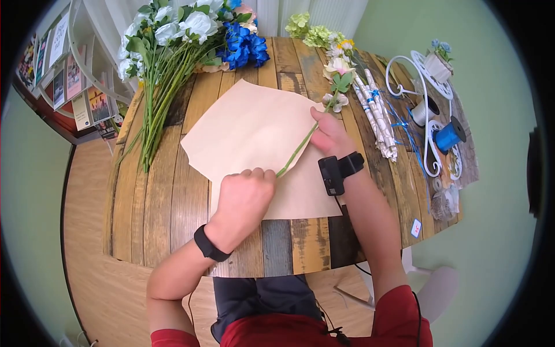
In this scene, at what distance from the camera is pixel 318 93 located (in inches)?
18.28

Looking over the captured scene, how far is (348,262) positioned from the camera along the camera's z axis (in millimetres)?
318

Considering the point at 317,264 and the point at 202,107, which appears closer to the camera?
the point at 317,264

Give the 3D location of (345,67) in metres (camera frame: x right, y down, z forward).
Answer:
(0.224, -0.306, 0.422)

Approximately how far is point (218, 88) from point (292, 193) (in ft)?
1.151

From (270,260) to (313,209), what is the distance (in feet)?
0.446

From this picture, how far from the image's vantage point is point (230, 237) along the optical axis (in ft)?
0.780

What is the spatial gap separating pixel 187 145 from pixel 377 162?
1.557 ft

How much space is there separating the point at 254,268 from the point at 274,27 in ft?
2.588

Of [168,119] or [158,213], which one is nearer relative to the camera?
[158,213]

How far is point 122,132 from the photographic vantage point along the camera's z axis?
0.387 m

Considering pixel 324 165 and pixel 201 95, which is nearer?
pixel 324 165

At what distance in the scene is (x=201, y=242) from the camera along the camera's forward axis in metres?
0.229

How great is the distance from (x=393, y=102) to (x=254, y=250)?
2.099 ft

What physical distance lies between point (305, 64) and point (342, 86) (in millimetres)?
182

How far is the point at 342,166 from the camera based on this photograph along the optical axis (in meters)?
0.296

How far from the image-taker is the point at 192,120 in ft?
1.349

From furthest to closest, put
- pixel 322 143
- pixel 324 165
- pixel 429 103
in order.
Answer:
pixel 429 103
pixel 322 143
pixel 324 165

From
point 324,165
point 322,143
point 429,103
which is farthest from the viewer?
point 429,103

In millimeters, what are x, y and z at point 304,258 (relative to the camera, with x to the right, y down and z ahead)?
(70, 173, 321)

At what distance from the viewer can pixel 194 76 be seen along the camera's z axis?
1.533 feet

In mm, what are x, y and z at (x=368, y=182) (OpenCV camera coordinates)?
(182, 19, 291)

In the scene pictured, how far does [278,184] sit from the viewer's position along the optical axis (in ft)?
1.220
